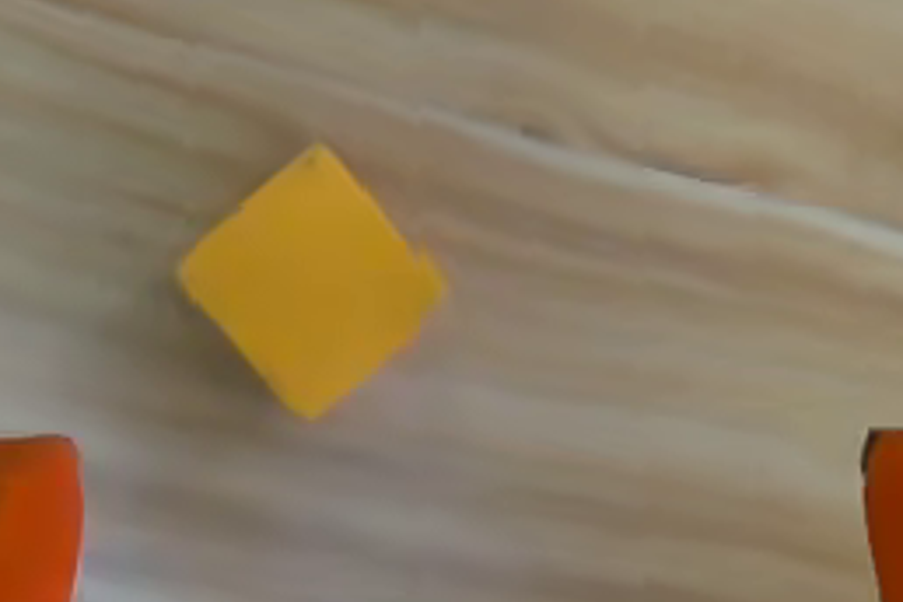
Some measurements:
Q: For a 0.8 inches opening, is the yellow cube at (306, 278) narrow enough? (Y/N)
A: N
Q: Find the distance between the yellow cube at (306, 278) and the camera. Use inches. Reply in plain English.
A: The z-distance from the camera to the yellow cube at (306, 278) is 10 inches.
